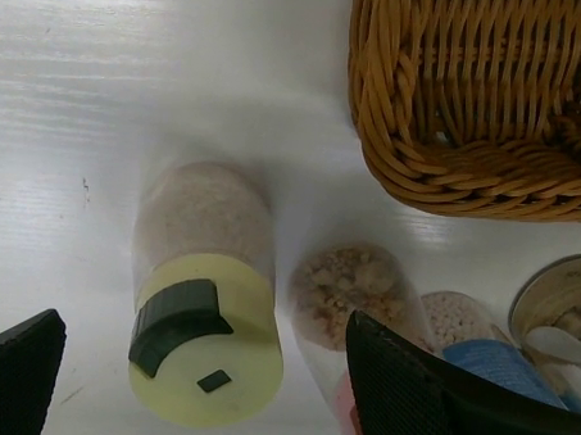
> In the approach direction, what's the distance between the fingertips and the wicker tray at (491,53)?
112 millimeters
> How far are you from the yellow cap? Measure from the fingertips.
15 millimeters
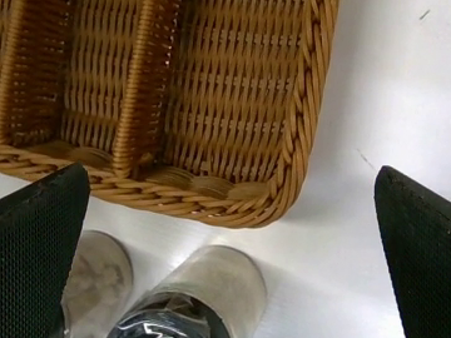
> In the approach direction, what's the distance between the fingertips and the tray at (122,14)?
189 millimeters
